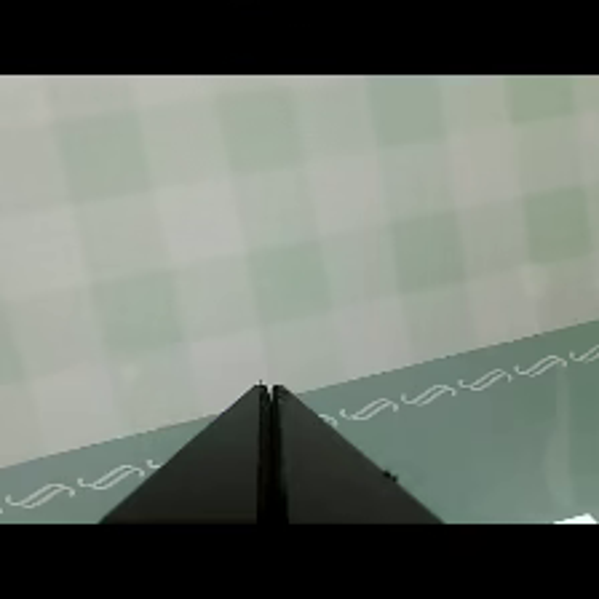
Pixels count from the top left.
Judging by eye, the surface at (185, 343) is 32.7 cm from the camera.
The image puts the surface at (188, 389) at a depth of 33.0 cm.
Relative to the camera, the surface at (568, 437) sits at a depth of 37.4 cm.
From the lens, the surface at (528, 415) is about 36.8 cm away.
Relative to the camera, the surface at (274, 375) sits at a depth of 33.8 cm.
